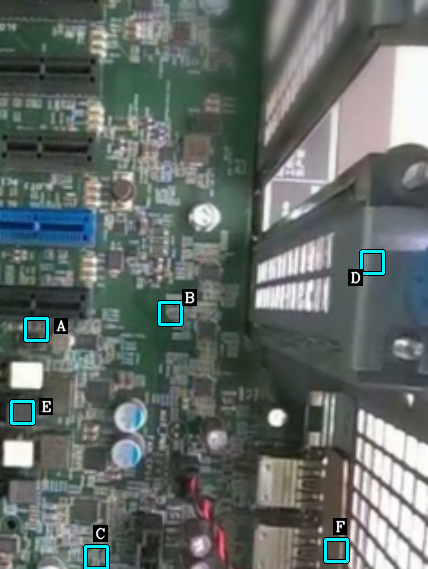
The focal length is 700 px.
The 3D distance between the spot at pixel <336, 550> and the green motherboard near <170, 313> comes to 0.075 meters.
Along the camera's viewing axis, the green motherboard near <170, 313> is 0.193 meters out.
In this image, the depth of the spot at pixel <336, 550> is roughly 0.161 meters.
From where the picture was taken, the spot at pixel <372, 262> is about 0.085 meters away.
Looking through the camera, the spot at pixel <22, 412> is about 0.171 meters away.
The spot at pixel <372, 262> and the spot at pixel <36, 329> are 0.126 meters apart.
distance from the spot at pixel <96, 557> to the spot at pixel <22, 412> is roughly 0.051 meters
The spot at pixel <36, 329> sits 0.190 meters from the camera.
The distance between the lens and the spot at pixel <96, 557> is 0.189 meters.
